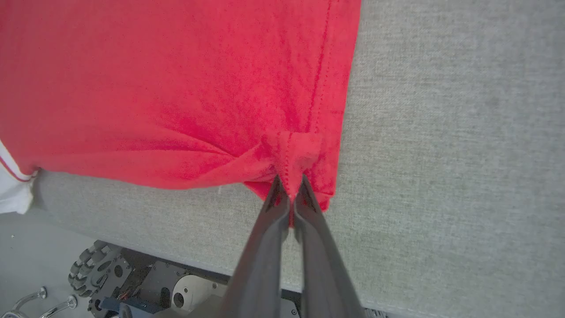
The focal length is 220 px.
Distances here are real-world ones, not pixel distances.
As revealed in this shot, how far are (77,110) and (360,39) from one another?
0.672 ft

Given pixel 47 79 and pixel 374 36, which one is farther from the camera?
pixel 47 79

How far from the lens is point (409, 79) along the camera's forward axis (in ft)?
0.350

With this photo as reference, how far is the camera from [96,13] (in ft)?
0.508

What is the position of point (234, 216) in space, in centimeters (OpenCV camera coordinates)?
(-3.2, 3.9, 14.4)

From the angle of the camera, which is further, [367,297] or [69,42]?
[69,42]

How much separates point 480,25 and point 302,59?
0.279 ft

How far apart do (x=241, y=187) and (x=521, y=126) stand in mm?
146

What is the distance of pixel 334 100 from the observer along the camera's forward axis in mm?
114

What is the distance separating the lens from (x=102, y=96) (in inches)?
6.07

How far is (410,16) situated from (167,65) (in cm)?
14.3

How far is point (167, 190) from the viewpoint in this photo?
6.16 inches

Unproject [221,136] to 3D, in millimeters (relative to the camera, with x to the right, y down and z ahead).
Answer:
(-37, -13, 132)

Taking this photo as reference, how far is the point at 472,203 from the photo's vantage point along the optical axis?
102mm

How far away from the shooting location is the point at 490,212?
100 millimetres

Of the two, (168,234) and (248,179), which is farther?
(168,234)

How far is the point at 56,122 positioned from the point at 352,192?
0.229 metres

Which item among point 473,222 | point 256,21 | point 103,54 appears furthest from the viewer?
point 103,54

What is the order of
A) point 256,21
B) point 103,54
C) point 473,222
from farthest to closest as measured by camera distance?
point 103,54, point 256,21, point 473,222

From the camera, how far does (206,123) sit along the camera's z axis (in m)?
0.134

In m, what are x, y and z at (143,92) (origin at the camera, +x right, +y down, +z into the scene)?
(-0.095, -0.044, 0.146)

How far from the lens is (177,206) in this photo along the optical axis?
0.514 feet

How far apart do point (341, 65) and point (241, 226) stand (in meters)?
0.114
